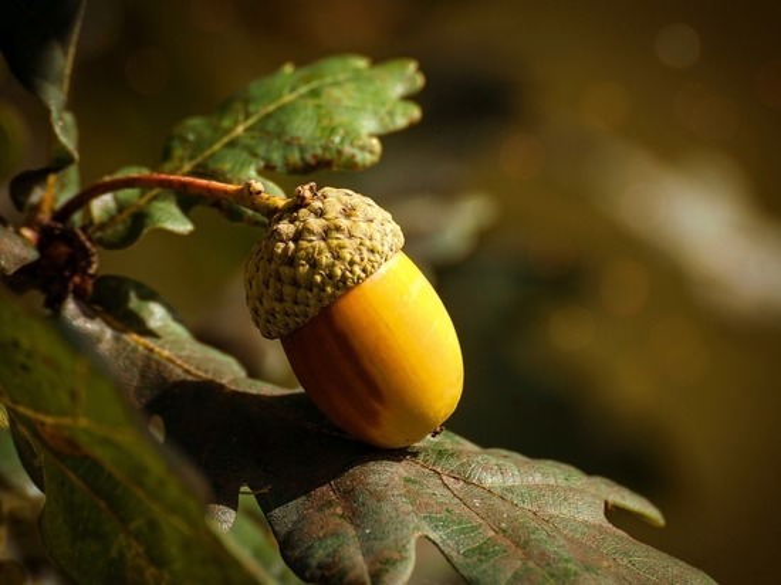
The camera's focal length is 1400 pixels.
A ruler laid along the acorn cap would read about 1.7 cm.
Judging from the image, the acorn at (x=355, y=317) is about 2.8 cm long.
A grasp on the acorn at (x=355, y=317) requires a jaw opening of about 1.6 cm.
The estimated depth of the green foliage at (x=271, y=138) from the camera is 16.6 cm.
